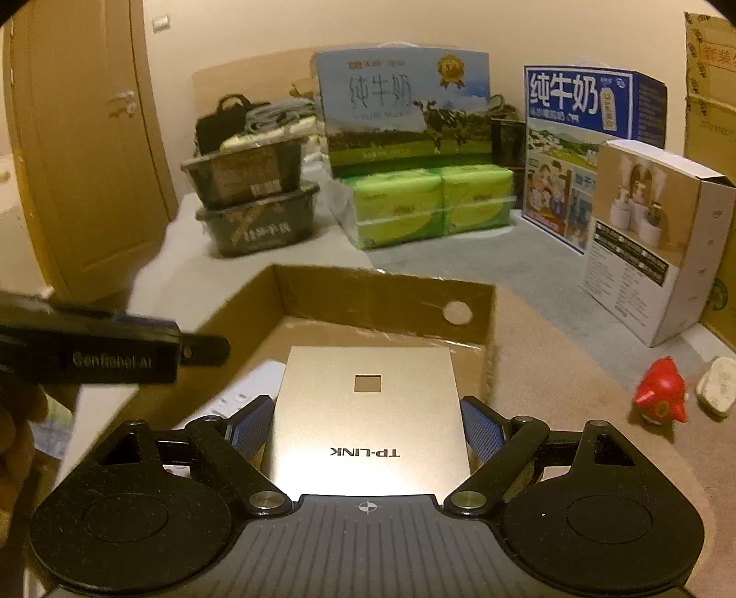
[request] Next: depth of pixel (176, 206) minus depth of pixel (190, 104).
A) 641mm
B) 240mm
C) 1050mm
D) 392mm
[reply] B)
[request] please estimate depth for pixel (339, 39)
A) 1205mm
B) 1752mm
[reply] A)
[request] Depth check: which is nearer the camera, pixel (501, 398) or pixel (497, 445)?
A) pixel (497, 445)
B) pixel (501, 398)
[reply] A)
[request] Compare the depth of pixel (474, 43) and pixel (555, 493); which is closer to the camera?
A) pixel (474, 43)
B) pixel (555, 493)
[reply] B)
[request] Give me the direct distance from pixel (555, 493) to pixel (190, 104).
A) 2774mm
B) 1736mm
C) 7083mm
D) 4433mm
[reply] B)
